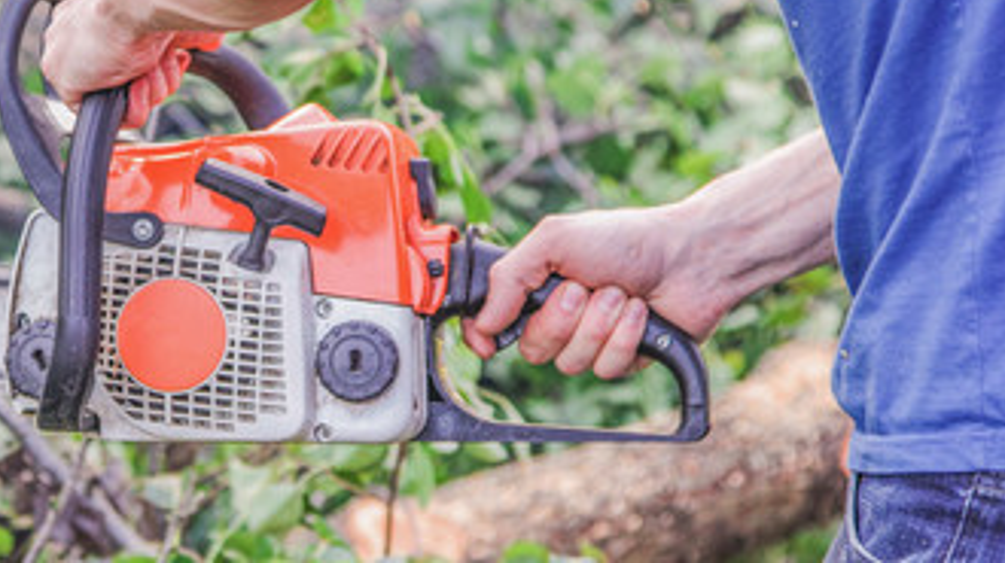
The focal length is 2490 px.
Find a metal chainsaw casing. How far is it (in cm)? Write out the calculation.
Location: (248, 354)
Edge pixels: (13, 290), (424, 394)
Size in pixels = √((424 - 13)² + (394 - 290)²) = 424 px
Actual size ≈ 26.6 cm
Depth = focal length × actual size / size in pixels = 2490 × 26.6 / 424 = 156.2 cm
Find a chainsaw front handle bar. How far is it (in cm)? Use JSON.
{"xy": [89, 187], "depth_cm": 150.4}
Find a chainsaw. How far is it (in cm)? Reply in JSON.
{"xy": [126, 290], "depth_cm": 156.7}
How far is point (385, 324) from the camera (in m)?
1.573
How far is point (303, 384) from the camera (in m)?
1.555
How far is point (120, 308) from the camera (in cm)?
156.7
